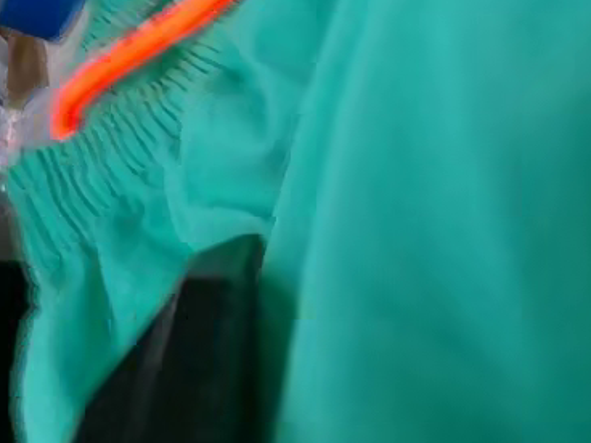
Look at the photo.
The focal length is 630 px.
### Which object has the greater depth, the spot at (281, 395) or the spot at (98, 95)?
the spot at (98, 95)

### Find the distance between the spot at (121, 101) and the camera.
13.6 cm

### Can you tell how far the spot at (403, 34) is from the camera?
7.9 cm

